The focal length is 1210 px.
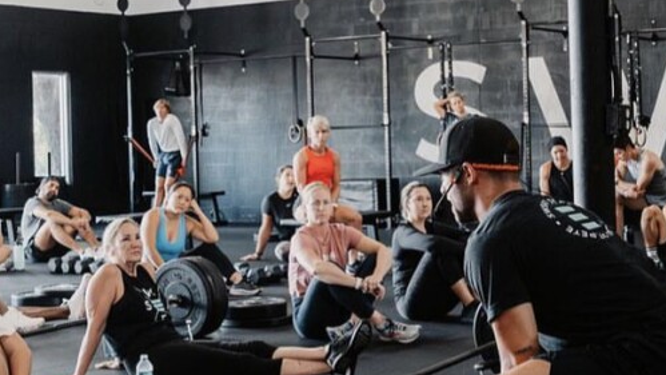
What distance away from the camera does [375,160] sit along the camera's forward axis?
1292 centimetres

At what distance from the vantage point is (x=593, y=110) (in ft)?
14.0

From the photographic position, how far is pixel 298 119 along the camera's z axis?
1338cm

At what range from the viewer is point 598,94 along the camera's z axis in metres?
4.24

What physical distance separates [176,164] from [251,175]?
1696mm

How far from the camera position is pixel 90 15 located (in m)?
14.5

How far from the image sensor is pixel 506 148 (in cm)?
250

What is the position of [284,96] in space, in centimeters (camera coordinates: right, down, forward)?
(-54, -102, 1360)

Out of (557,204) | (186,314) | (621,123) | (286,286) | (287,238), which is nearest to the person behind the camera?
(557,204)

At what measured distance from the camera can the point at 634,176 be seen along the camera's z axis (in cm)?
823

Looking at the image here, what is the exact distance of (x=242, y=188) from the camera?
1390 cm

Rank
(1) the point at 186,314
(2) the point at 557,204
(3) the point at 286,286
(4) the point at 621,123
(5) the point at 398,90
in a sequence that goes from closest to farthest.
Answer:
(2) the point at 557,204 → (4) the point at 621,123 → (1) the point at 186,314 → (3) the point at 286,286 → (5) the point at 398,90

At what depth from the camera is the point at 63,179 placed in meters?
14.0

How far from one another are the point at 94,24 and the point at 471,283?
12.8 meters

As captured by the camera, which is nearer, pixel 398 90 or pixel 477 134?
pixel 477 134

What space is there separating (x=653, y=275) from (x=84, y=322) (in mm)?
2925

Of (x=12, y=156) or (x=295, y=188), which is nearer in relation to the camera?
(x=295, y=188)

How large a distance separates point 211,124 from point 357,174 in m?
2.09

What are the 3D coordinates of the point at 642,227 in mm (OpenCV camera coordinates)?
(1915, 248, 7438)

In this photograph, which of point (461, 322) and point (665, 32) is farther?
point (665, 32)

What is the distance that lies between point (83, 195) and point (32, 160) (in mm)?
813

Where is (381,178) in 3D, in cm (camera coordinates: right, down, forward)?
(51, -10, 1280)

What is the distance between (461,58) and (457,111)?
2.25 metres
